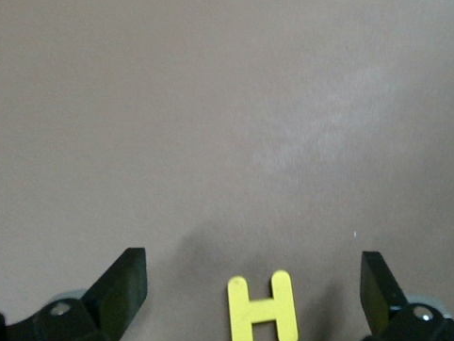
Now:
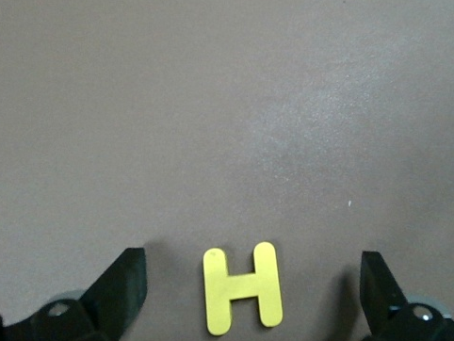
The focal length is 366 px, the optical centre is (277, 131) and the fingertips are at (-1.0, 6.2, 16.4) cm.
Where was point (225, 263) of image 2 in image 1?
[247, 290]
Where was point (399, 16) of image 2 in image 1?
[397, 61]
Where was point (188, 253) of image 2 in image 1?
[213, 279]
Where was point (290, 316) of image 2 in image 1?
[305, 338]
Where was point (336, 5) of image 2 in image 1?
[340, 52]
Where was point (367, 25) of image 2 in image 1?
[369, 70]
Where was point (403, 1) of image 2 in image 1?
[400, 47]
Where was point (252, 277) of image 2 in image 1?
[271, 302]
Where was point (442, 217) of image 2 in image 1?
[443, 227]
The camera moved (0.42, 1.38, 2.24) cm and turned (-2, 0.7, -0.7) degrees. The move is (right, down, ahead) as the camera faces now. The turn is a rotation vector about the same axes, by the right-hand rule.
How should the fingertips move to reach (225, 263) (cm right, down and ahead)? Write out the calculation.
Same point in image 1: (247, 290)
Lens distortion: small
With the camera's turn undone = (247, 290) rotated by (2, -0.7, 0.7) degrees = (241, 275)
Disparity in x = 241 - 225 = 16 px
Pixels from centre = 241 - 277 = -36 px
Depth = (focal length * move right - pixels from centre * move ahead) / disparity = (366 * 0.42 - (-36) * 2.24) / 16 = (153.72 - (-80.64)) / 16 = 234.36 / 16 = 14.6 cm
Right of the camera = (x - centre x) * depth / focal length = (225 - 277) * 14.6 / 366 = -2.1 cm
Down from the camera = (y - centre y) * depth / focal length = (263 - 131) * 14.6 / 366 = 5.3 cm
Offset = (right, down, depth) - fingertips = (-2.1, 5.3, 14.6) - (-1.0, 6.2, 16.4) = (-1.1, -0.9, -1.8) cm
Would the fingertips close on that exact spot? maybe
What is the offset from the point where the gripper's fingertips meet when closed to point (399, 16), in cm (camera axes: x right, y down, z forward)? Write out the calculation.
Same point in image 1: (397, 61)
Lens distortion: small
With the camera's turn undone = (397, 61) rotated by (2, -0.7, 0.7) degrees = (394, 49)
Disparity in y = 49 - 16 = 33 px
Pixels from centre = 49 - 131 = -82 px
Depth = (focal length * move down - pixels from centre * move ahead) / disparity = (366 * 1.38 - (-82) * 2.24) / 33 = (505.08 - (-183.68)) / 33 = 688.76 / 33 = 20.9 cm
Right of the camera = (x - centre x) * depth / focal length = (399 - 277) * 20.9 / 366 = 7.0 cm
Down from the camera = (y - centre y) * depth / focal length = (16 - 131) * 20.9 / 366 = -6.6 cm
Offset = (right, down, depth) - fingertips = (7.0, -6.6, 20.9) - (-1.0, 6.2, 16.4) = (8.0, -12.8, 4.5) cm
Would the fingertips close on that exact spot? no
